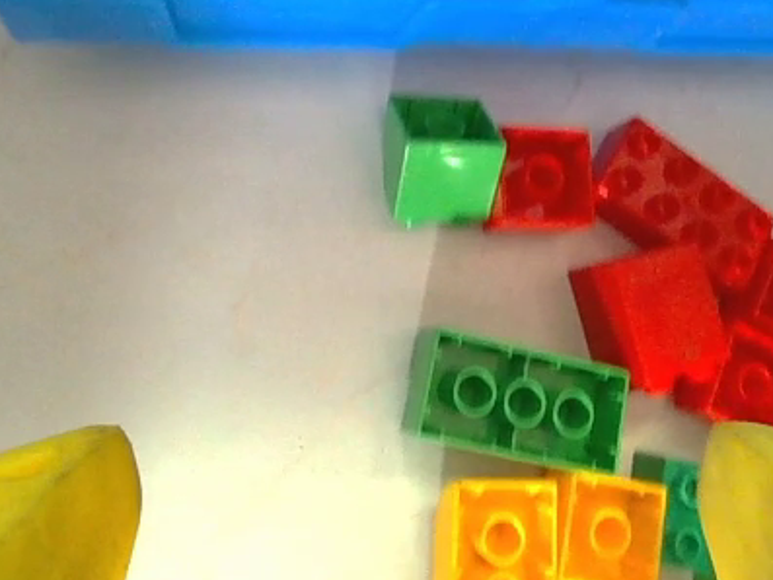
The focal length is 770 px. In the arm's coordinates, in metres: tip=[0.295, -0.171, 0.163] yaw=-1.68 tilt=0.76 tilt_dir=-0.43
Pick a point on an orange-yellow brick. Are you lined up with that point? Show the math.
Orange-yellow brick: at (610, 516)
Where the gripper would land if lowered vertically: (283, 419)
Gap right in the picture ≈ 0.095 m
Gap up in the picture ≈ -0.029 m
Picture right, in the arm's axes = (cos(yaw), sin(yaw)) = (cos(-1.68), sin(-1.68)) = (-0.109, -0.994)
Picture up, in the arm's axes = (-sin(yaw), cos(yaw)) = (0.994, -0.109)
Move = gap right × picture right + gap up × picture up = 0.095 × (-0.109, -0.994) + (-0.029) × (0.994, -0.109) = (-0.039, -0.091) m
Goal = tip + move = (0.295, -0.171) + (-0.039, -0.091) = (0.256, -0.262) m
Distance to move = √((-0.039)² + (-0.091)²) = 0.099 m
Lined up (within 0.02 m)? 0.099 ≥ 0.02, so no
